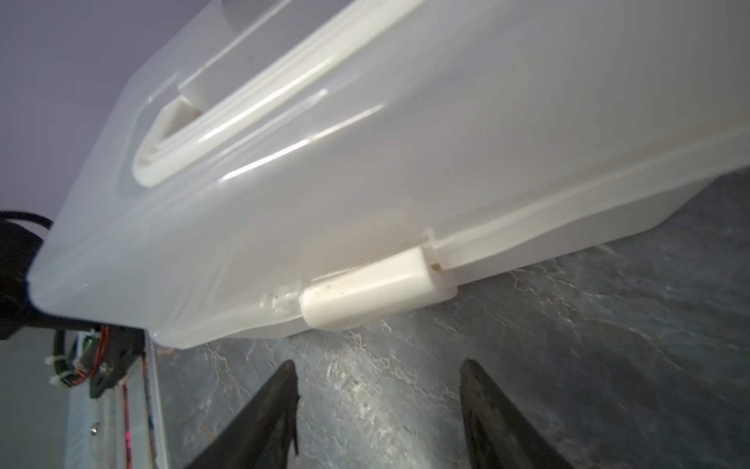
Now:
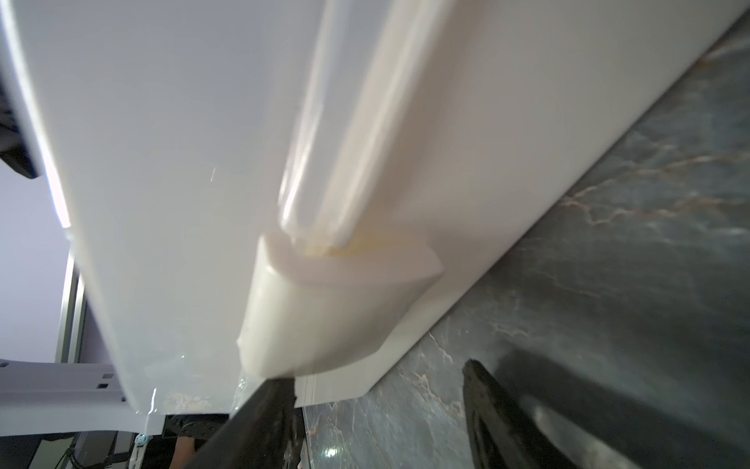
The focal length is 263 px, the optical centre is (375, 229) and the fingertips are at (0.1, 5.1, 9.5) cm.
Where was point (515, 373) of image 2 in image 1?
[439, 351]
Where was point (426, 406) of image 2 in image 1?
[354, 355]
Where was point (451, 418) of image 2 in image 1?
[377, 367]
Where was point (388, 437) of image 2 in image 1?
[300, 371]
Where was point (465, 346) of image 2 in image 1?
[406, 325]
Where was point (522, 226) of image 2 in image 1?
[488, 273]
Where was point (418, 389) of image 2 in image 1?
[349, 343]
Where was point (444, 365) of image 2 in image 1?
[382, 332]
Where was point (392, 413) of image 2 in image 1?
[310, 354]
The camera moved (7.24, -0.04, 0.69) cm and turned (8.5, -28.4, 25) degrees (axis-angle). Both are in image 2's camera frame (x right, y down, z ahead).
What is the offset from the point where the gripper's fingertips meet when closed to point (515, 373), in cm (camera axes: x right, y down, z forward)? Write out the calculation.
Match in image 1: (439, 351)
Lens distortion: small
With the camera's turn undone = (439, 351) rotated by (-8.5, 28.4, -25) degrees = (717, 367)
Parallax in x = 717 - 515 = 202 px
Pixels from centre = 717 - 375 = 342 px
Depth = (focal length × move right - pixels from centre × move ahead) / parallax = (263 × 7.24 - 342 × 0.69) / 202 = (1904.12 - 235.98) / 202 = 1668.14 / 202 = 8.3 cm
Right of the camera ≈ 4.4 cm
Down from the camera ≈ 4.2 cm
From the fingertips = (right, down, depth) - fingertips = (4.4, 4.2, 8.3) - (0.1, 5.1, 9.5) = (4.3, -0.9, -1.2) cm
Would the fingertips close on that exact spot? maybe
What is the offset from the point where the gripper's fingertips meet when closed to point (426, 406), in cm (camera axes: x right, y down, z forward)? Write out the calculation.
Match in image 1: (354, 355)
Lens distortion: small
With the camera's turn undone = (354, 355) rotated by (-8.5, 28.4, -25) degrees = (576, 395)
Parallax in x = 576 - 426 = 150 px
Pixels from centre = 576 - 375 = 201 px
Depth = (focal length × move right - pixels from centre × move ahead) / parallax = (263 × 7.24 - 201 × 0.69) / 150 = (1904.12 - 138.69) / 150 = 1765.43 / 150 = 11.8 cm
Right of the camera ≈ 2.3 cm
Down from the camera ≈ 7.4 cm
From the fingertips = (right, down, depth) - fingertips = (2.3, 7.4, 11.8) - (0.1, 5.1, 9.5) = (2.2, 2.3, 2.3) cm
Would the fingertips close on that exact spot? no
